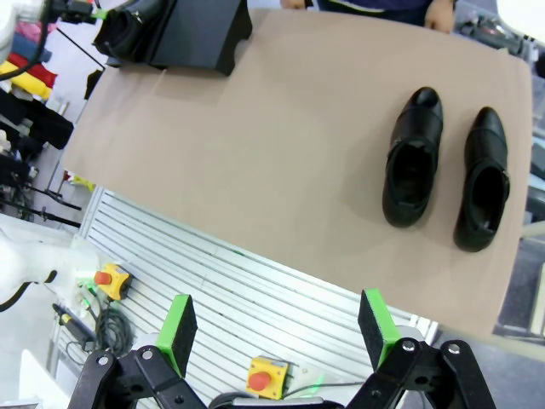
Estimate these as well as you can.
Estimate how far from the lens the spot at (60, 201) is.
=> About 1873 millimetres
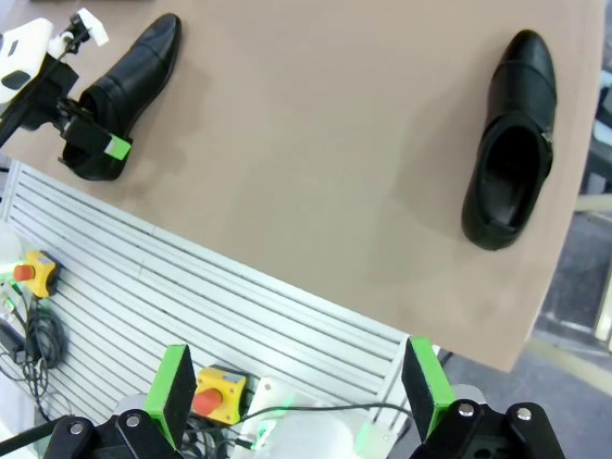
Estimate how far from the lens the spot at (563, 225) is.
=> About 403 millimetres
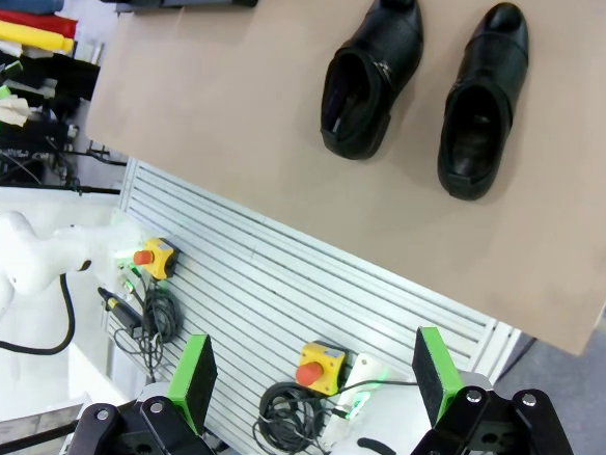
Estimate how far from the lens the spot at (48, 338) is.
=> About 1460 millimetres
